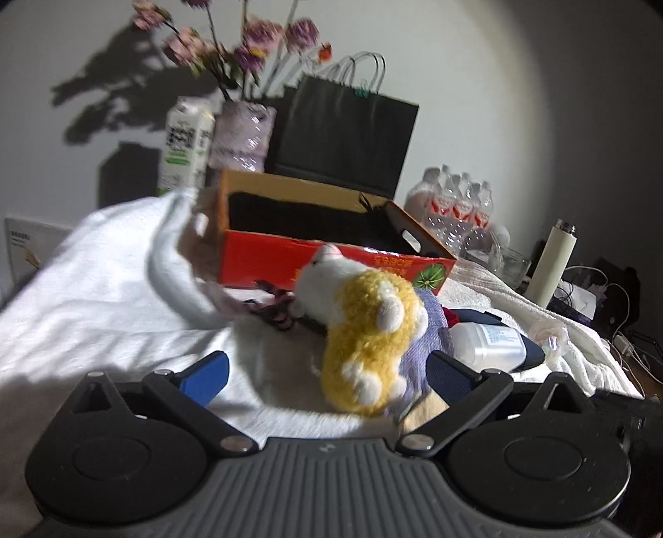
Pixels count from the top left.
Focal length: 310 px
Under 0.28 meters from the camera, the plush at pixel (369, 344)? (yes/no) yes
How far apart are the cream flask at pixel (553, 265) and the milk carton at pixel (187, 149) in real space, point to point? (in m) ~0.762 meters
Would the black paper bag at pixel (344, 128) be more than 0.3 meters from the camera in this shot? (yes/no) yes
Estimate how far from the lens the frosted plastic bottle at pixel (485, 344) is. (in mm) ~248 millimeters
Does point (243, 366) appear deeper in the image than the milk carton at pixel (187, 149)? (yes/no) no
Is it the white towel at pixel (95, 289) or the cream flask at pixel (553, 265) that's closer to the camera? the white towel
